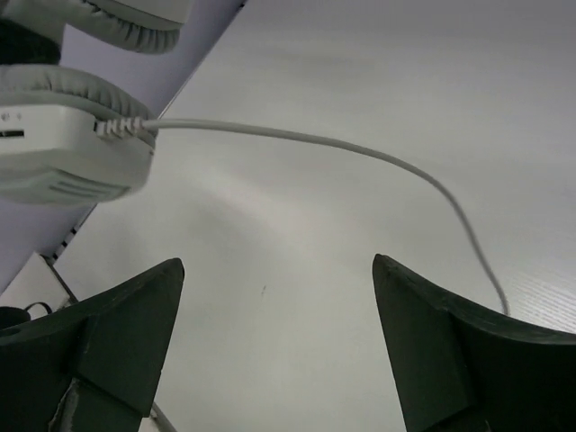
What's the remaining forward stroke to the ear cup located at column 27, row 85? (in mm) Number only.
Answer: 54
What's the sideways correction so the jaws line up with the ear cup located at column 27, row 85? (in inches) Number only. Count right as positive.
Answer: -4.0
